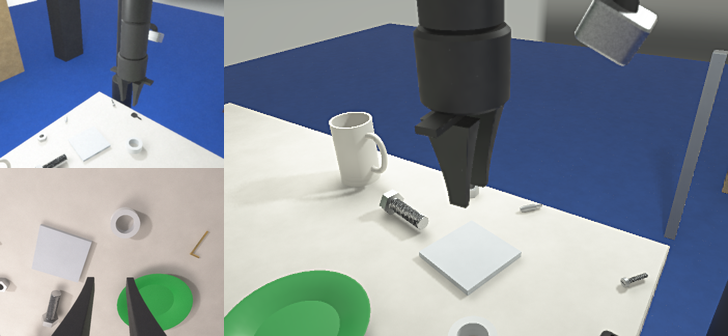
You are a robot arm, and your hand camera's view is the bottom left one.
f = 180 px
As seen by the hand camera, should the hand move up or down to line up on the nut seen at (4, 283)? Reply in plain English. To aim directly at the nut seen at (4, 283), the end effector must shift, in its own camera frame, down.
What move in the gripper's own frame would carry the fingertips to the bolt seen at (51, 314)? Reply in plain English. Using the gripper's own axes, the move from the fingertips to the bolt seen at (51, 314) is 12.7 centimetres left, 18.6 centimetres down and 14.8 centimetres forward.
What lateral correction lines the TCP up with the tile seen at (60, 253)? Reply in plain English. To be in line with the tile seen at (60, 253), the fingertips should slide 9.4 centimetres left.
